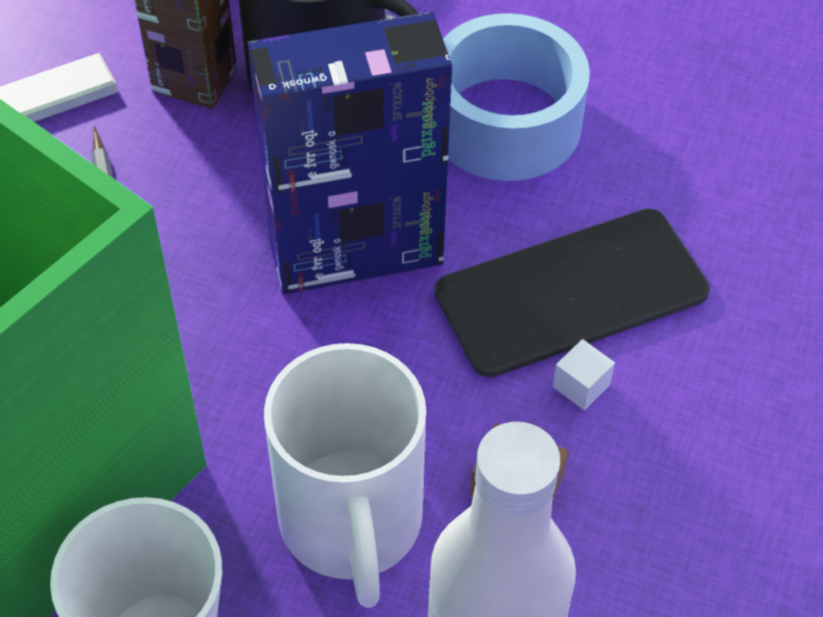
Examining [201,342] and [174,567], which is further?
[201,342]

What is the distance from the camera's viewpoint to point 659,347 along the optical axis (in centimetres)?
85.0

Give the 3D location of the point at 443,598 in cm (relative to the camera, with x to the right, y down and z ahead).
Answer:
(1.3, 11.8, 60.9)

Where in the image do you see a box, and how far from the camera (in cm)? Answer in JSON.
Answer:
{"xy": [354, 149], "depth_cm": 77.9}

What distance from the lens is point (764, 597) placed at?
0.762m

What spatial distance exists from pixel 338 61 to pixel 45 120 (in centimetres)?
27.8

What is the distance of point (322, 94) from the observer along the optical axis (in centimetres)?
74.1

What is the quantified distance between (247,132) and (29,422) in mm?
347

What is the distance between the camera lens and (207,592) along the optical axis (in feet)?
2.363

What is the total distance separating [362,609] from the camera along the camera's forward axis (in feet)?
2.481

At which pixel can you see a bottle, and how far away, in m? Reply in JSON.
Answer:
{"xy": [506, 536], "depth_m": 0.562}

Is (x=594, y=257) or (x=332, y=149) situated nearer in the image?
(x=332, y=149)

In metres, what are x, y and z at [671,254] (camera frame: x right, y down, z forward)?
(0.153, -0.031, 0.878)

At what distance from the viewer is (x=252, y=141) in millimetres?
936

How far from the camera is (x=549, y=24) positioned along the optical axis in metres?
0.931

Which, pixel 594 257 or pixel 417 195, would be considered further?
pixel 594 257

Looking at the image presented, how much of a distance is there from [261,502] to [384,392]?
0.099 m

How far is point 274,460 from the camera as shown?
0.704m

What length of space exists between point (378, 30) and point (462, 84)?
0.205m
